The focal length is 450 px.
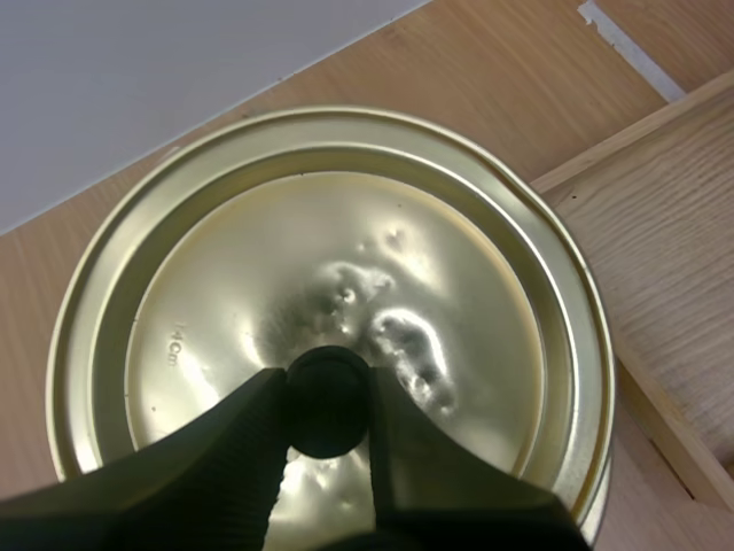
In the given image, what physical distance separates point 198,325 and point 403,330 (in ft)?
0.22

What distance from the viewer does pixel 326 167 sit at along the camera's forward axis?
14.9 cm

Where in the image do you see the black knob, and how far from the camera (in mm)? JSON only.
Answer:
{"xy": [327, 404], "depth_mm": 118}

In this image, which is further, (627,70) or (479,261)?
(627,70)

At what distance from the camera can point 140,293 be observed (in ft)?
0.48

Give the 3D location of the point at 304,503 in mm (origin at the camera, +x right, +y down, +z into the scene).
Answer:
(-21, 70, 135)

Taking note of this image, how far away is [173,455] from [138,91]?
285mm

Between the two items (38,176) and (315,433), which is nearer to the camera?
(315,433)

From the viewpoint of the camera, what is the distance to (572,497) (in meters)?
0.13

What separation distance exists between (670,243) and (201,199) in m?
0.22

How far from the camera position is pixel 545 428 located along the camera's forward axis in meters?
0.14

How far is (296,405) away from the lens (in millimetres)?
119

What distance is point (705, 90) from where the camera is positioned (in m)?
0.23

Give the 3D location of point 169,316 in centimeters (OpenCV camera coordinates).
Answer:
(-6.8, 1.4, 14.6)

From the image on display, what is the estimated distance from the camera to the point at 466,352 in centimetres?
14.5

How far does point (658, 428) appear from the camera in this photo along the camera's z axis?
0.19 meters

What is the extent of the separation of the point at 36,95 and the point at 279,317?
269mm
